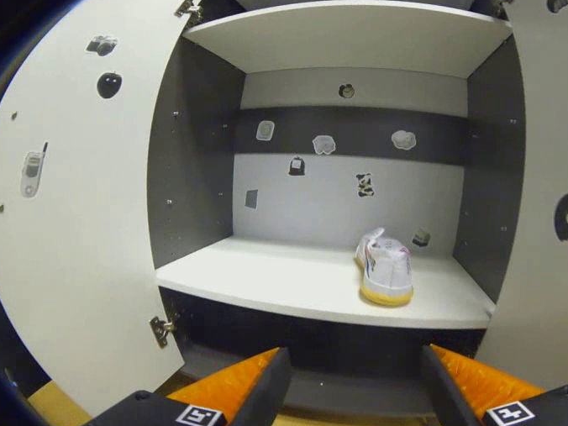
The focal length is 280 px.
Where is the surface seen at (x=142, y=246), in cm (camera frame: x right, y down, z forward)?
(-20.6, 4.8, 34.2)

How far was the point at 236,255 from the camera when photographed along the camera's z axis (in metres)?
0.462

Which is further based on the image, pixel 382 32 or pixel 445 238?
pixel 445 238

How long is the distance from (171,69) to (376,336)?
67.8 cm

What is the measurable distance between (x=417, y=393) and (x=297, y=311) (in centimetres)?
26.7

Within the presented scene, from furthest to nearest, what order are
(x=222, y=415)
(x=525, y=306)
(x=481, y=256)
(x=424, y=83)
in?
(x=424, y=83) → (x=481, y=256) → (x=525, y=306) → (x=222, y=415)

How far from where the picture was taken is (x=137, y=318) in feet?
1.030

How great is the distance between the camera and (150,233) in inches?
14.43

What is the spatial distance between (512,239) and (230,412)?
31.3 cm

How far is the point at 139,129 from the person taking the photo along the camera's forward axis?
314 mm

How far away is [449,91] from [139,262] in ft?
2.108

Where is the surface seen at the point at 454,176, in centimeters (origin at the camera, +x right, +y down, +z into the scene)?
(32.5, -8.7, 44.1)

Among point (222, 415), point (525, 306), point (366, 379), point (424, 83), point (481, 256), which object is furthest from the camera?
point (424, 83)

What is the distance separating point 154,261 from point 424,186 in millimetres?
502

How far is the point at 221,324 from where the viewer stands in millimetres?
539

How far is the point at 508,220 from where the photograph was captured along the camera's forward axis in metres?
0.230

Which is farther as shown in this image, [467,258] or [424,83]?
[424,83]

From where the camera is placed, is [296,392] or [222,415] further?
[296,392]

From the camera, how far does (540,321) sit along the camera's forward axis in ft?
0.401

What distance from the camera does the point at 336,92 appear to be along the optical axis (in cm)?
50.0

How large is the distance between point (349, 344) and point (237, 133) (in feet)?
1.845

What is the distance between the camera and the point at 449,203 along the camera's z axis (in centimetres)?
45.2

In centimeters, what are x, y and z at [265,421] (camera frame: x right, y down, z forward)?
(-1.6, 9.7, 8.1)
